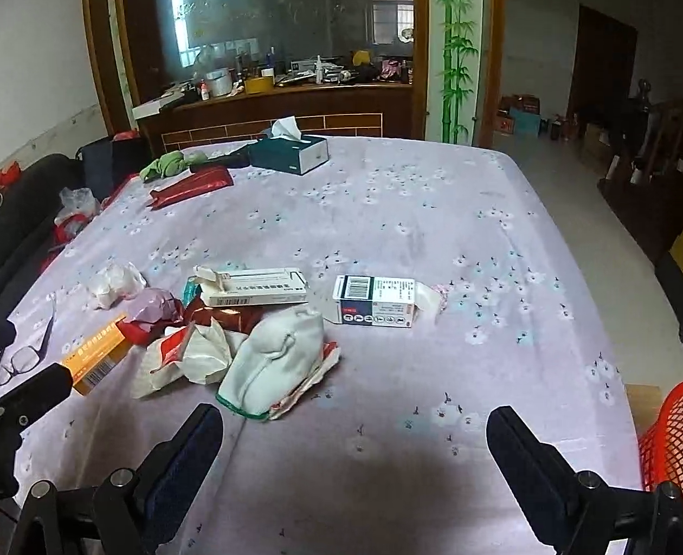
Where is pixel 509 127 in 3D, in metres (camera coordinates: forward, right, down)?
(3.426, 2.024, -1.903)

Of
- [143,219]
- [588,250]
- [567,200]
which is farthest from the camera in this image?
[567,200]

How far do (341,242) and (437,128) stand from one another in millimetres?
1031

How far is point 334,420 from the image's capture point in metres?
0.24

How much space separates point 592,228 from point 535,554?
7.906 feet

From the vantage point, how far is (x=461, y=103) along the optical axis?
1114 millimetres

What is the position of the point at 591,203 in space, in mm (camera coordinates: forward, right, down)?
(2133, 2032, -675)

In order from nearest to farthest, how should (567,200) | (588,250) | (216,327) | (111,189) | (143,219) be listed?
(216,327)
(143,219)
(111,189)
(588,250)
(567,200)

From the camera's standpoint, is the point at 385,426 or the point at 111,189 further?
the point at 111,189

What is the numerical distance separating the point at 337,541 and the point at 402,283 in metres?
0.23

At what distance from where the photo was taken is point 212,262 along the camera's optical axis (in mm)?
422

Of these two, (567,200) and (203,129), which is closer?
(203,129)

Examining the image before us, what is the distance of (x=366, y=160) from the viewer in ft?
2.14

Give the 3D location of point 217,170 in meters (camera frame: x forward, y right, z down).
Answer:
(0.631, -0.255, -0.225)

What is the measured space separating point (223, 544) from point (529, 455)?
0.21 meters

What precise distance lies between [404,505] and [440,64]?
132.4 centimetres

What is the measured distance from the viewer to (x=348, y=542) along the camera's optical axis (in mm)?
168

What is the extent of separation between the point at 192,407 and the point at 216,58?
4.882 feet

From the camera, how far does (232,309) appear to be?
0.31 meters

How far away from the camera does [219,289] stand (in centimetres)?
29.6

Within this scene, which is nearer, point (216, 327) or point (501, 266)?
point (216, 327)

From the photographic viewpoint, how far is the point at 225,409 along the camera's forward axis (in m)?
0.26

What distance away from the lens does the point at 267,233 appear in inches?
18.19
